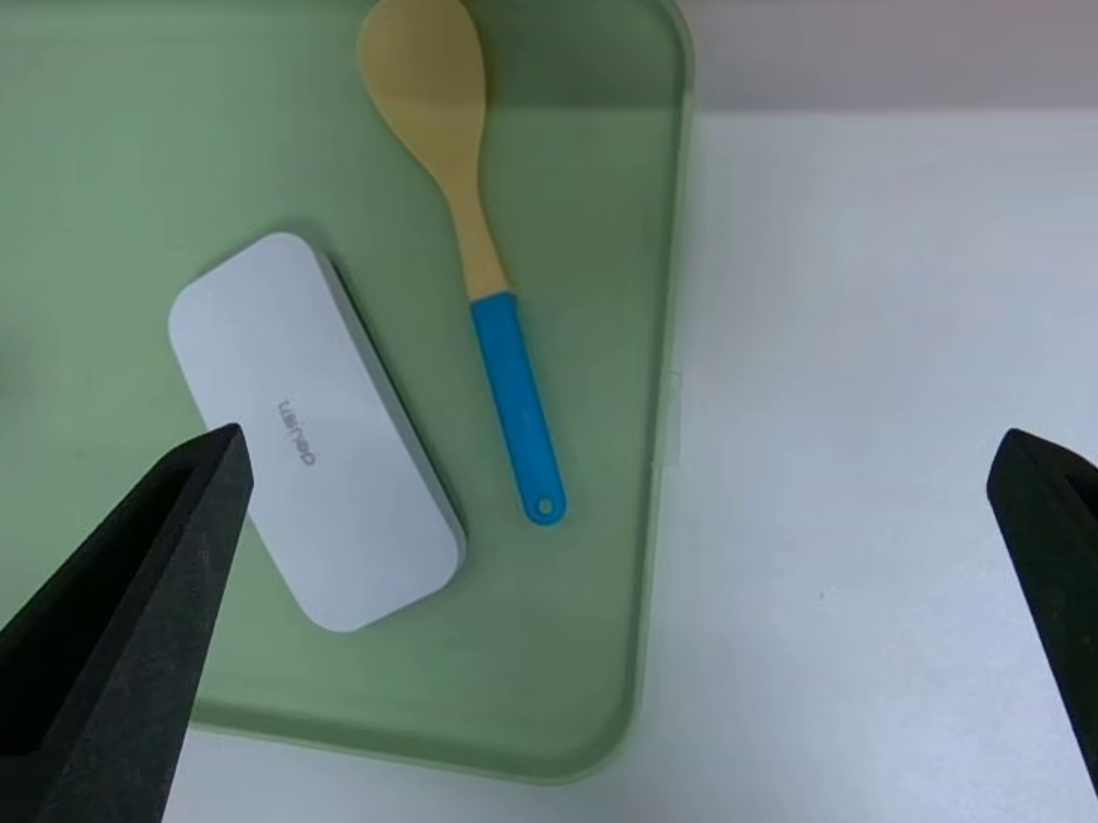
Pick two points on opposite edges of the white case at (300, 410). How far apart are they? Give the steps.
True size ≈ 13.0 cm
Edges: (227, 260), (398, 608)
Size in the image = sqrt((398 - 227)^2 + (608 - 260)^2) = 388 px
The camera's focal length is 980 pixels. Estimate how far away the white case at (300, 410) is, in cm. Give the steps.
Distance from the camera = focal length * true size / size in the image = 980 * 13.0 / 388 = 32.8 cm
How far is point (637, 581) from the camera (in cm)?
33.2
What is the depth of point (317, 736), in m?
0.362
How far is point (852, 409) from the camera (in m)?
0.314
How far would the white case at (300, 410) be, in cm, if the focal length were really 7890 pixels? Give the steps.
Distance from the camera = focal length * true size / size in the image = 7890 * 13.0 / 388 = 264.4 cm
